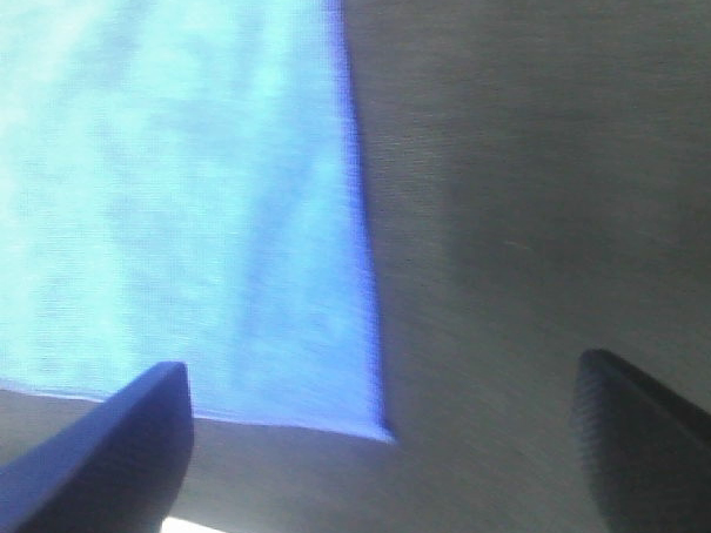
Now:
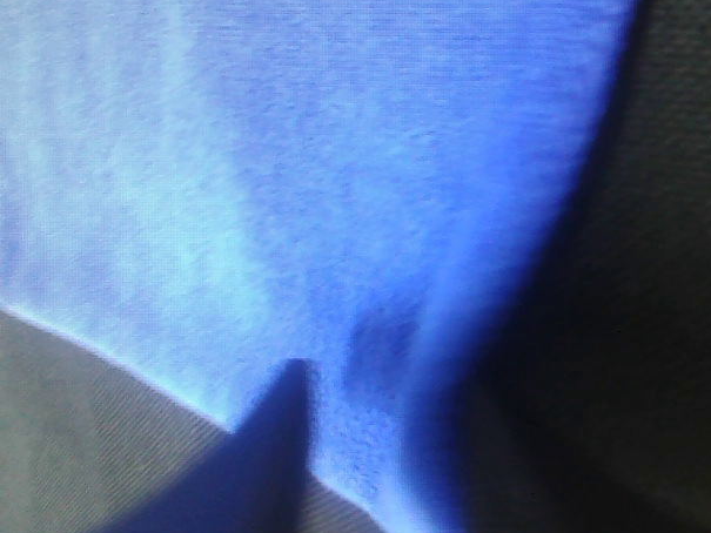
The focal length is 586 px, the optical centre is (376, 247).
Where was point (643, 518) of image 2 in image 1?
on the gripper
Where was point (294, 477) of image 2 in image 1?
on the gripper
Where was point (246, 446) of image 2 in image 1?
on the gripper
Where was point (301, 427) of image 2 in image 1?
on the gripper
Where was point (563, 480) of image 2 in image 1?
on the gripper
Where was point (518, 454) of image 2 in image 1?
on the gripper
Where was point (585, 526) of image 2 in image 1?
on the gripper
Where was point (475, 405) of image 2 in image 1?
on the gripper
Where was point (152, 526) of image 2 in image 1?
on the gripper
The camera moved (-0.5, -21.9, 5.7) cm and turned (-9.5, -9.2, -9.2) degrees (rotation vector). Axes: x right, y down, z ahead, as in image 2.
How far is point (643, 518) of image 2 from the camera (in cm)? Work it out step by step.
Match in image 1: it moves with the camera, so can't triangulate
Depth ≈ 6.4 cm
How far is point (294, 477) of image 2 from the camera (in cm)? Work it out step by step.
Match in image 1: it moves with the camera, so can't triangulate
Depth ≈ 7.5 cm
